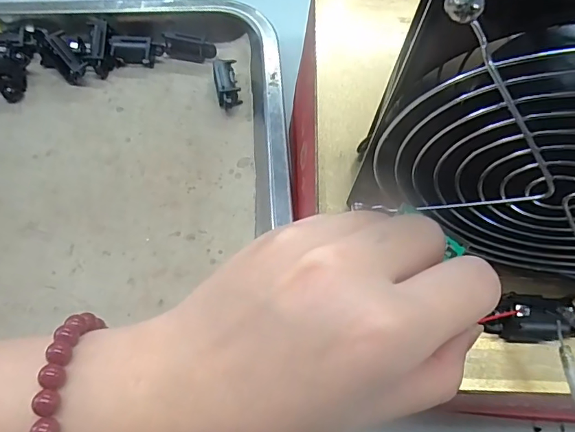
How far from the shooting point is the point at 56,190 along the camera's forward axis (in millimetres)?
265

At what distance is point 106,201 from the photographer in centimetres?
26.2

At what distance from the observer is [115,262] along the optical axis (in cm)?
24.7

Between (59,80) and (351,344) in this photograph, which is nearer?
(351,344)

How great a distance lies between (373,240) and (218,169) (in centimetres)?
16.2

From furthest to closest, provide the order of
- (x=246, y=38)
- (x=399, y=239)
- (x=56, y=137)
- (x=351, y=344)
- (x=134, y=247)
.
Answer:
1. (x=246, y=38)
2. (x=56, y=137)
3. (x=134, y=247)
4. (x=399, y=239)
5. (x=351, y=344)

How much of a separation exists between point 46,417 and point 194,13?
0.273 metres

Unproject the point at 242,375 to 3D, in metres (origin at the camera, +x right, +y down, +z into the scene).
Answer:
(-0.013, 0.046, 0.129)

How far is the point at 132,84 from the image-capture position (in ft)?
0.978

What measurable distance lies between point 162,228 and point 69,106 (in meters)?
0.109

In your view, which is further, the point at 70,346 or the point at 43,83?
the point at 43,83

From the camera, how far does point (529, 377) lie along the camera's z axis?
183 millimetres

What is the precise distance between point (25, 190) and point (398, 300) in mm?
239

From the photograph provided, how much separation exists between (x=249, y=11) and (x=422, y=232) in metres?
0.228

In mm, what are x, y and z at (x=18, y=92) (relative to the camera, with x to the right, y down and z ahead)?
(-176, -81, 287)

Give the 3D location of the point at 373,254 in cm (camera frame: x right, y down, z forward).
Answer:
(2.5, 1.1, 13.2)

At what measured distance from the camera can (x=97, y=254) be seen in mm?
250

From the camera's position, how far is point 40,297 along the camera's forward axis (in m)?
0.236

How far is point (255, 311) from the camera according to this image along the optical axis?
5.15 inches

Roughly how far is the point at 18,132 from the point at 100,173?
0.064 m

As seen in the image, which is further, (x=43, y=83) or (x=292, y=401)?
(x=43, y=83)

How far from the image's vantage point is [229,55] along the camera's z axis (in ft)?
1.007

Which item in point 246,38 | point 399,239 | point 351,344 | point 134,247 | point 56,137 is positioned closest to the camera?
point 351,344
